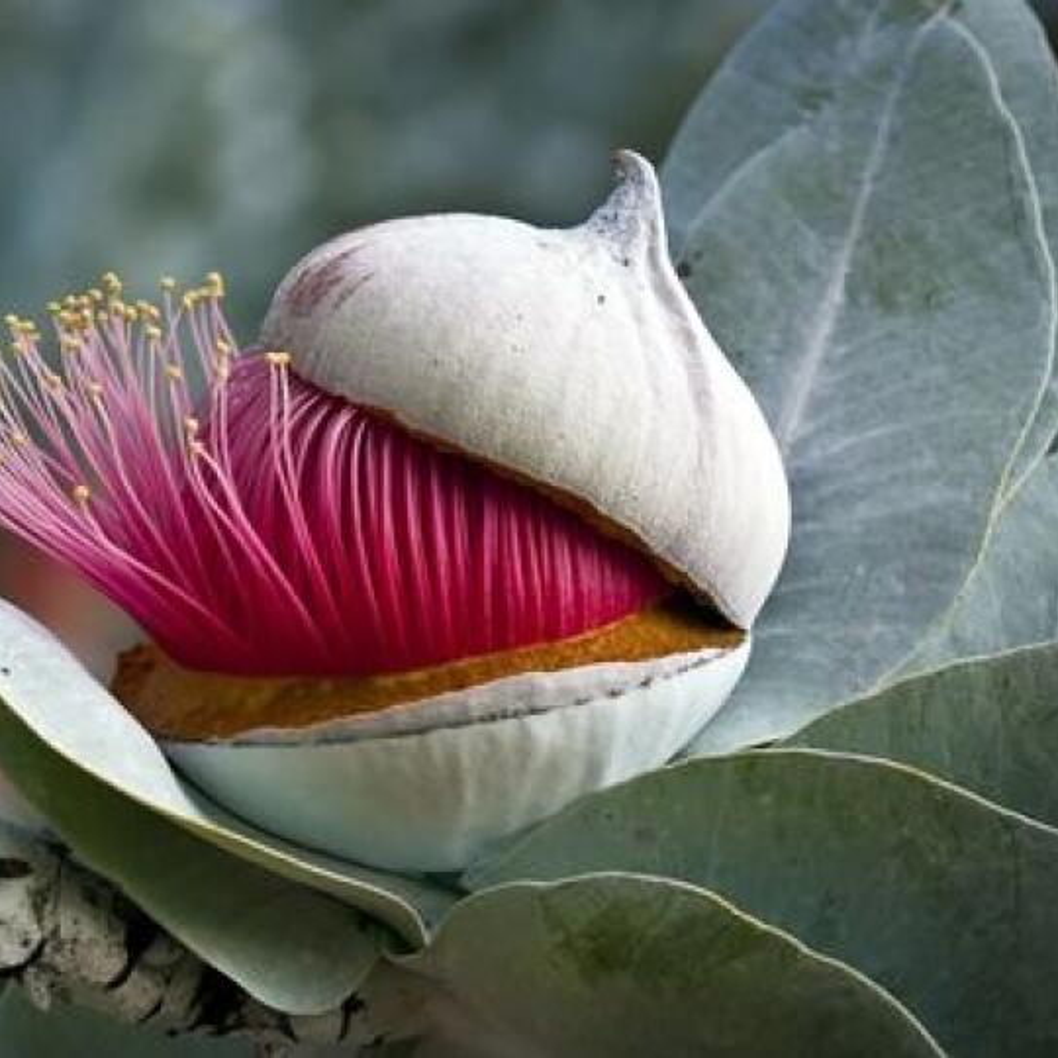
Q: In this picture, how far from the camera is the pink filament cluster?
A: Roughly 40.2 centimetres
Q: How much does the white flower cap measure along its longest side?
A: Roughly 4.8 centimetres
